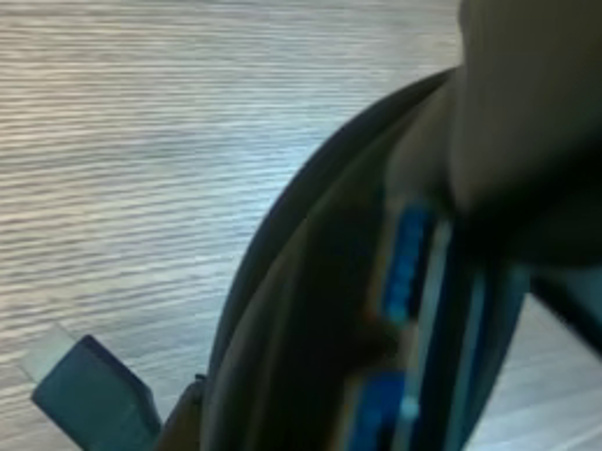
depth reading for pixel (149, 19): 26 cm.
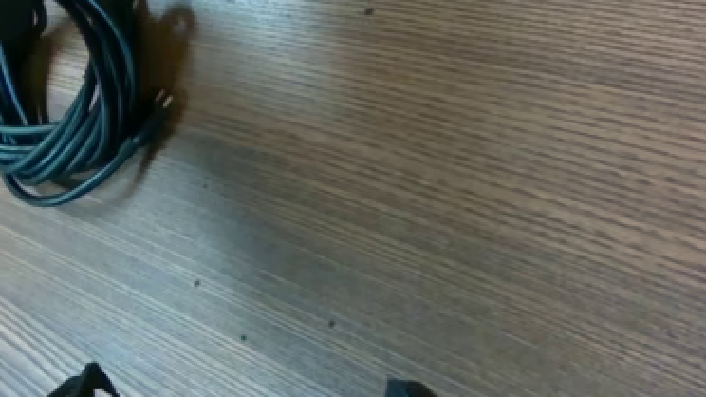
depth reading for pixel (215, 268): 26 cm.
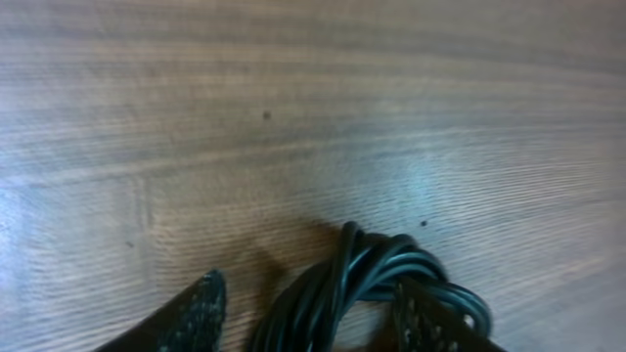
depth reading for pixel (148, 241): 12 cm.
